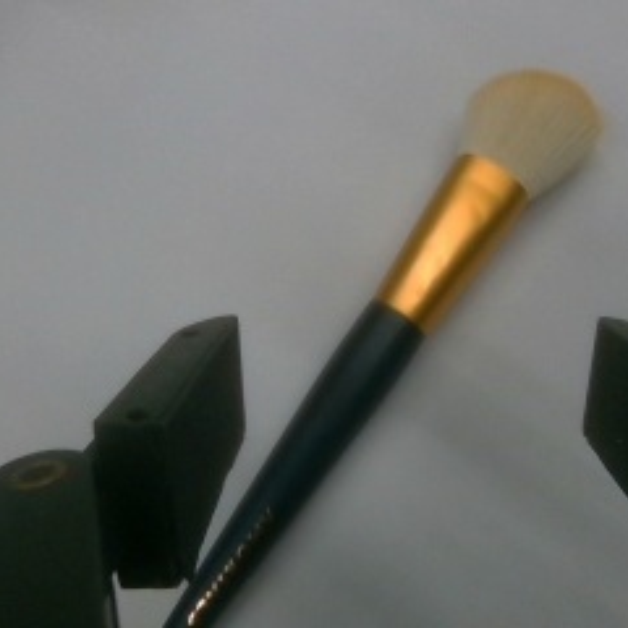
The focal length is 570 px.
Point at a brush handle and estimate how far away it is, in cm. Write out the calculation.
Location: (380, 344)
Opposite edges: (267, 458), (313, 489)
Span in the image = √((313 - 267)² + (489 - 458)²) = 55 px
True span ≈ 1.3 cm
Depth = focal length × true span / span in the image = 570 × 1.3 / 55 = 13.5 cm
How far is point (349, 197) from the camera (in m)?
0.165
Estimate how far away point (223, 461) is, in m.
0.089
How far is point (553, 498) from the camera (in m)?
0.141
